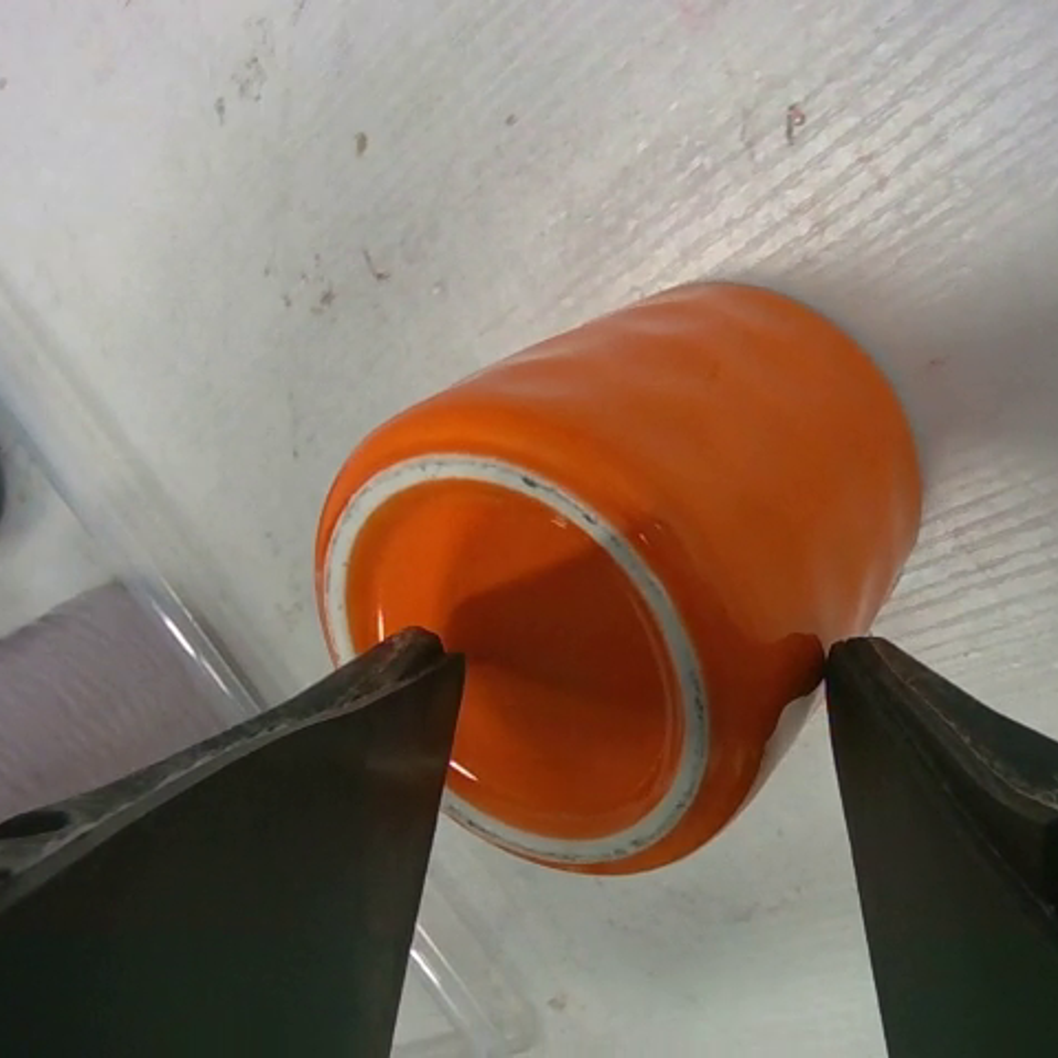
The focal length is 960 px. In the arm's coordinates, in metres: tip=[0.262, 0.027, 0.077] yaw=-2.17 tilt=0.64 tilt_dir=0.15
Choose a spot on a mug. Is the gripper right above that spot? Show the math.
Mug: at (633, 512)
Spot straight below the gripper: (637, 644)
Error right in the picture ≈ 0.007 m
Error up in the picture ≈ 0.029 m
Picture right, in the arm's axes = (cos(yaw), sin(yaw)) = (cos(-2.17), sin(-2.17)) = (-0.564, -0.826)
Picture up, in the arm's axes = (-sin(yaw), cos(yaw)) = (0.826, -0.564)
Move = error right · picture right + error up · picture up = 0.007 · (-0.564, -0.826) + 0.029 · (0.826, -0.564) = (0.020, -0.022) m
Target = tip + move = (0.262, 0.027) + (0.020, -0.022) = (0.282, 0.005) m
Distance to move = √(0.020² + (-0.022)²) = 0.030 m
Lined up (within 0.02 m)? 0.030 ≥ 0.02, so no
